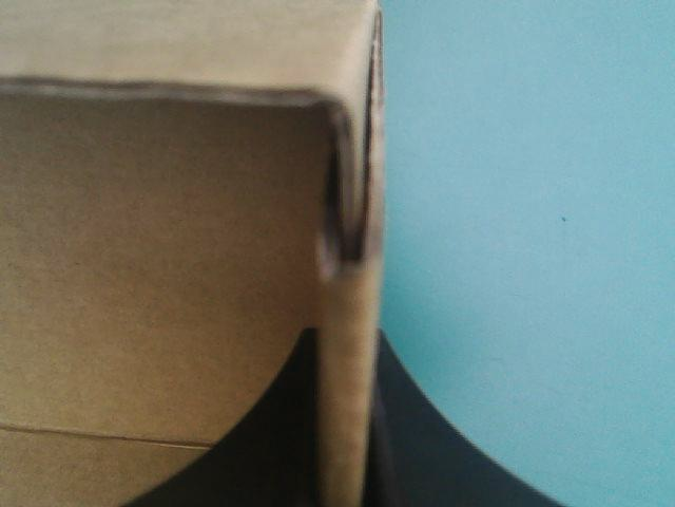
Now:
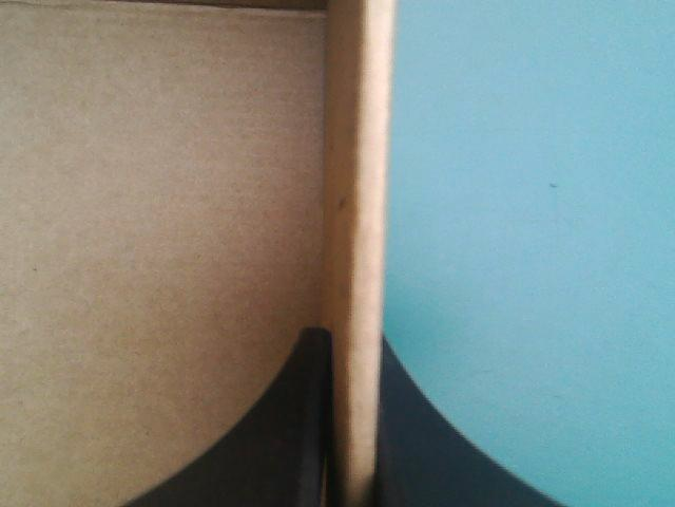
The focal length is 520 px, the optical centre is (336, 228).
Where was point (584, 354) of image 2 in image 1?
[589, 356]
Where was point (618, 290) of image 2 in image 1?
[624, 309]
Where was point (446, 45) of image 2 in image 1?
[504, 100]
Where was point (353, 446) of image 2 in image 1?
moved
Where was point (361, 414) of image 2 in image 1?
moved
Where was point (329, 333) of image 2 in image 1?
on the gripper
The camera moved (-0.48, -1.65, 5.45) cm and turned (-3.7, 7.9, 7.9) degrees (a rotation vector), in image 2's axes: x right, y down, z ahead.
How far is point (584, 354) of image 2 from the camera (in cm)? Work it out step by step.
Match in image 1: (589, 356)
Lens distortion: small
Without the rotation = (589, 356) rotated by (3.7, -7.9, -7.9) degrees = (515, 286)
Shift in x = 515 - 584 = -69 px
Pixels from centre = 515 - 336 = 179 px
Depth = (focal length × move right - pixels from centre × move ahead) / shift = (520 × (-0.48) - 179 × 5.45) / (-69) = (-249.6 - 975.55) / (-69) = -1225.15 / (-69) = 17.8 cm
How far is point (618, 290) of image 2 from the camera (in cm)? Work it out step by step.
Match in image 1: (624, 309)
Lens distortion: small
Without the rotation = (624, 309) rotated by (3.7, -7.9, -7.9) degrees = (541, 238)
Shift in x = 541 - 618 = -77 px
Pixels from centre = 541 - 336 = 205 px
Depth = (focal length × move right - pixels from centre × move ahead) / shift = (520 × (-0.48) - 205 × 5.45) / (-77) = (-249.6 - 1117.25) / (-77) = -1366.85 / (-77) = 17.8 cm
